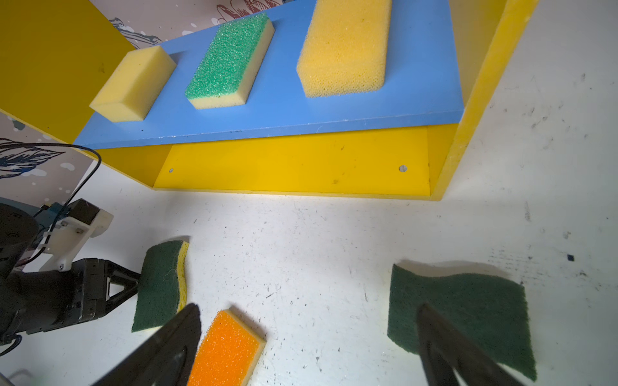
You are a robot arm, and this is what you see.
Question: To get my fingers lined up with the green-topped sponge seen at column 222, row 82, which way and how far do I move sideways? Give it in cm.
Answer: Left 8.3 centimetres.

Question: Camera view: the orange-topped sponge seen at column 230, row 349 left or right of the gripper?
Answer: Left.

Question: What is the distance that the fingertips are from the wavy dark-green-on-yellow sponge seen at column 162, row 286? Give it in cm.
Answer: 32.1 centimetres.

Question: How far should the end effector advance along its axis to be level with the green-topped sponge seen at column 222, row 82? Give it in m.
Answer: 0.180 metres.

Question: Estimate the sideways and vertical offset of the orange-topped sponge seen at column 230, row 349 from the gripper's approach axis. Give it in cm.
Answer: Left 8.7 centimetres, down 17.7 centimetres.

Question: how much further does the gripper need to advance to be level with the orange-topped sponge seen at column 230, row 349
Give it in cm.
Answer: 8.4 centimetres.

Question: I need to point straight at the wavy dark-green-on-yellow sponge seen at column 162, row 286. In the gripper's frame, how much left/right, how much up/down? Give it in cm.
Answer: Left 21.2 centimetres, down 17.5 centimetres.

